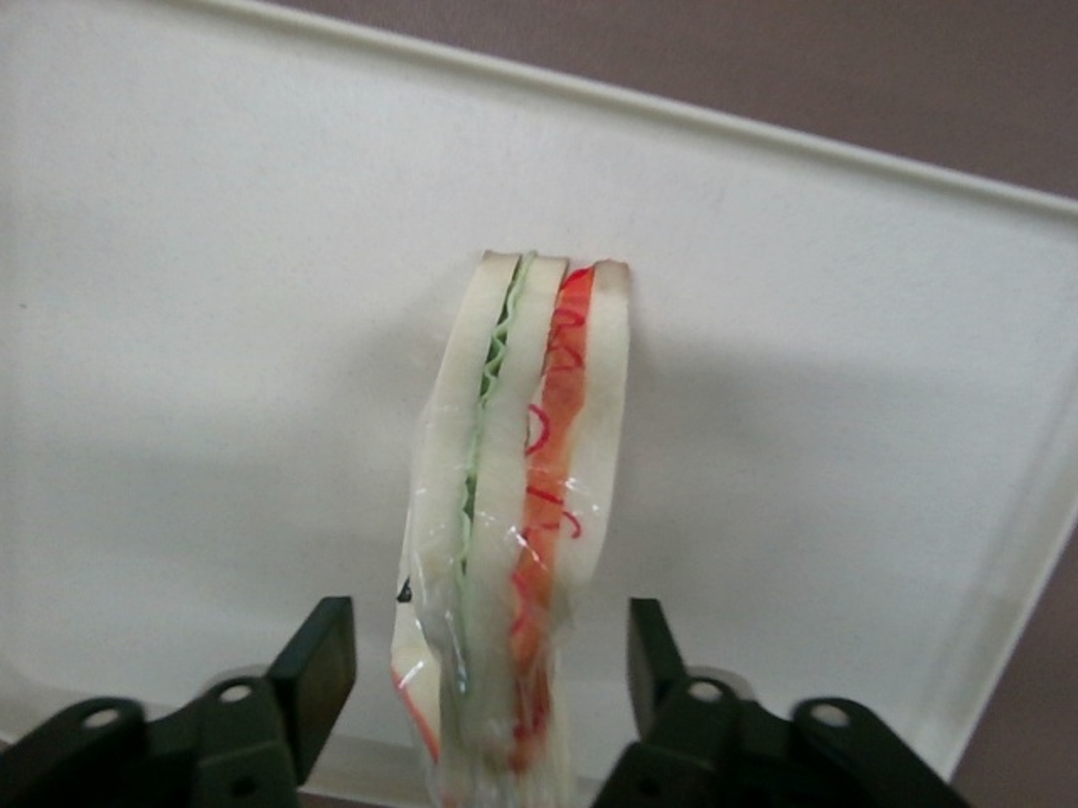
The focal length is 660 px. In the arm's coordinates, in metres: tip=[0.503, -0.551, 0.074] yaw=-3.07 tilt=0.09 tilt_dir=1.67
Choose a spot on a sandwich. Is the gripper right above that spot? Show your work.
Sandwich: at (524, 505)
Going straight down, the gripper lands at: (495, 621)
Error right in the picture: about 0.009 m
Error up in the picture: about 0.036 m
Picture right, in the arm's axes = (cos(yaw), sin(yaw)) = (cos(-3.07), sin(-3.07)) = (-0.997, -0.072)
Picture up, in the arm's axes = (-sin(yaw), cos(yaw)) = (0.072, -0.997)
Move = error right * picture right + error up * picture up = 0.009 * (-0.997, -0.072) + 0.036 * (0.072, -0.997) = (-0.006, -0.037) m
Target = tip + move = (0.503, -0.551) + (-0.006, -0.037) = (0.497, -0.588) m
Distance to move = sqrt((-0.006)^2 + (-0.037)^2) = 0.037 m
Lined up (within 0.02 m)? 0.037 >= 0.02, so no
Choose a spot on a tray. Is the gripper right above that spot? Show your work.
Tray: at (202, 335)
Going straight down, the gripper lands at: (495, 621)
Error right in the picture: about -0.098 m
Error up in the picture: about 0.063 m
Picture right, in the arm's axes = (cos(yaw), sin(yaw)) = (cos(-3.07), sin(-3.07)) = (-0.997, -0.072)
Picture up, in the arm's axes = (-sin(yaw), cos(yaw)) = (0.072, -0.997)
Move = error right * picture right + error up * picture up = -0.098 * (-0.997, -0.072) + 0.063 * (0.072, -0.997) = (0.102, -0.056) m
Target = tip + move = (0.503, -0.551) + (0.102, -0.056) = (0.605, -0.607) m
Distance to move = sqrt(0.102^2 + (-0.056)^2) = 0.116 m
Lined up (within 0.02 m)? 0.116 >= 0.02, so no
